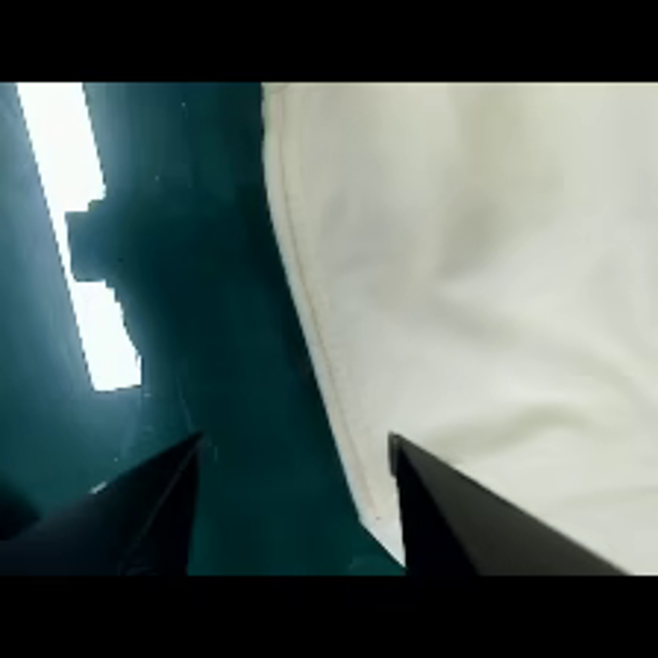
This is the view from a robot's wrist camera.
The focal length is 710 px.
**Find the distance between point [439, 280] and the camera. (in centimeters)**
Its depth is about 24.7 cm.

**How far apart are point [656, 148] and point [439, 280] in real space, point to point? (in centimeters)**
Around 8.9 cm.

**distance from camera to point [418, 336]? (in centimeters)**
Estimated at 25.4 cm.

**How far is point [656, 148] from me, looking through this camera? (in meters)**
That's 0.247 m.

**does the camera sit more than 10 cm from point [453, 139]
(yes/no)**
yes

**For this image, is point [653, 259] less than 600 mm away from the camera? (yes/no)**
yes

